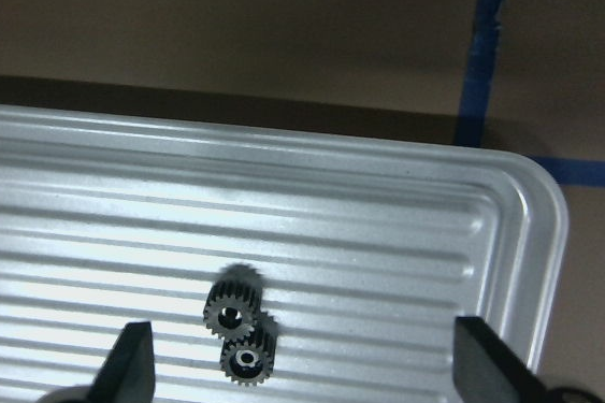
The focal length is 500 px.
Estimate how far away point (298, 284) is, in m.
0.202
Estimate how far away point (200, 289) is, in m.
0.206
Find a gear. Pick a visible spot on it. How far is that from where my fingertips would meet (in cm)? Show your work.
Where the fingertips would meet: at (300, 331), depth ≈ 16.0 cm
Gear: at (231, 310), depth ≈ 20.0 cm
Forward = object depth - fingertip depth = 20.0 - 16.0 = 4.0 cm
Right of the fingertips ≈ -2.4 cm
Down from the fingertips ≈ 0.6 cm
Straight-line distance = √(forward² + right² + down²) = √(4.0² + (-2.4)² + 0.6²) = 4.7 cm
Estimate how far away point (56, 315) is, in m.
0.213
